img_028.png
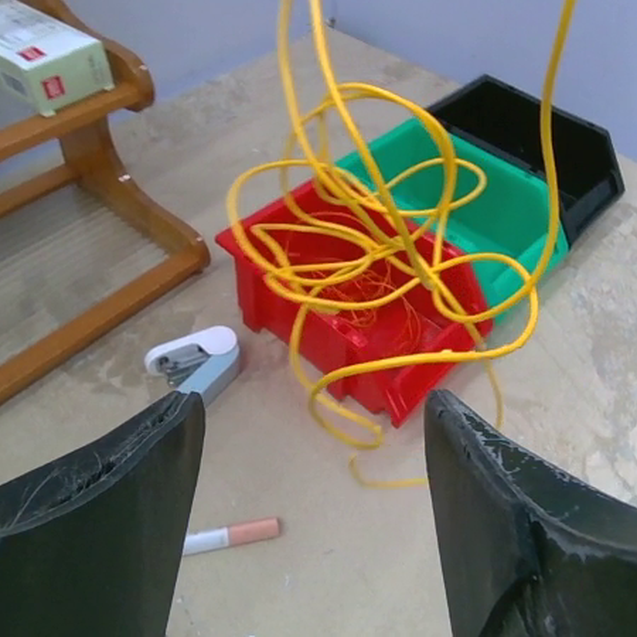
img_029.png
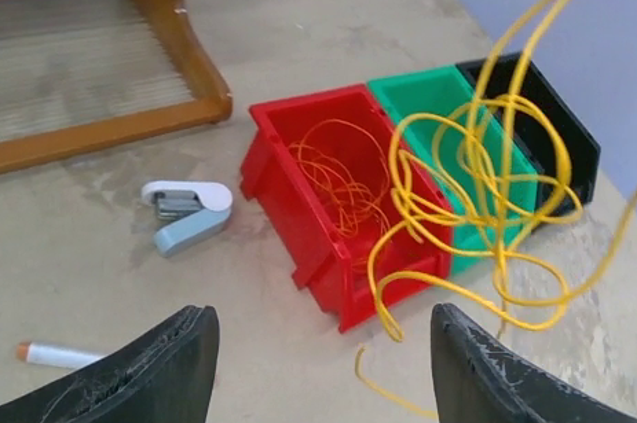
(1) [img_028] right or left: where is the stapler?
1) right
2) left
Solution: 2
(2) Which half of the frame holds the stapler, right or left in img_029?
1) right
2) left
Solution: 2
